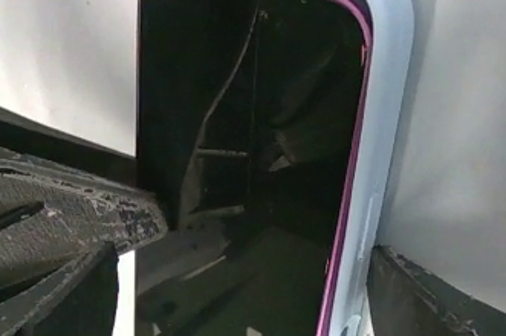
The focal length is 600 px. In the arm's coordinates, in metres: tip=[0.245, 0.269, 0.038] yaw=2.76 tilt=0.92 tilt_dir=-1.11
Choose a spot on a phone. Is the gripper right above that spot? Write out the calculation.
Phone: at (253, 60)
Where the gripper would land: (260, 250)
Gap right in the image: about -0.001 m
Gap up in the image: about 0.048 m
Image right, in the arm's axes = (cos(yaw), sin(yaw)) = (cos(2.76), sin(2.76)) = (-0.928, 0.372)
Image up, in the arm's axes = (-sin(yaw), cos(yaw)) = (-0.372, -0.928)
Move = gap right * image right + gap up * image up = -0.001 * (-0.928, 0.372) + 0.048 * (-0.372, -0.928) = (-0.017, -0.045) m
Target = tip + move = (0.245, 0.269) + (-0.017, -0.045) = (0.228, 0.224) m
Distance to move = sqrt((-0.017)^2 + (-0.045)^2) = 0.048 m
Lined up (within 0.02 m)? 0.048 >= 0.02, so no
